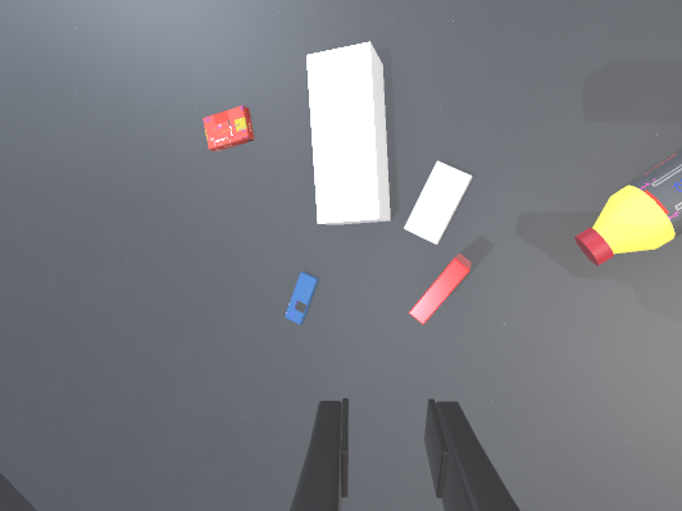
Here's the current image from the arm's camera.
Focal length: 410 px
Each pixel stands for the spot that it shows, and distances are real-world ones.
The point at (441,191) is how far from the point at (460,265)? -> 10.1 cm
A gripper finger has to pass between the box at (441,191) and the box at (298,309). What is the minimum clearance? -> 10.6 cm
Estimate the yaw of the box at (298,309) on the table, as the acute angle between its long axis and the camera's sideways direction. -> 68 degrees
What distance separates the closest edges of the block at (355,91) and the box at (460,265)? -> 7.3 cm
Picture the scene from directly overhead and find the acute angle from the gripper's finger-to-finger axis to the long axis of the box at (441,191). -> 64 degrees
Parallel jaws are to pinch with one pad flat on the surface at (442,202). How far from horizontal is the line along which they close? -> 90 degrees
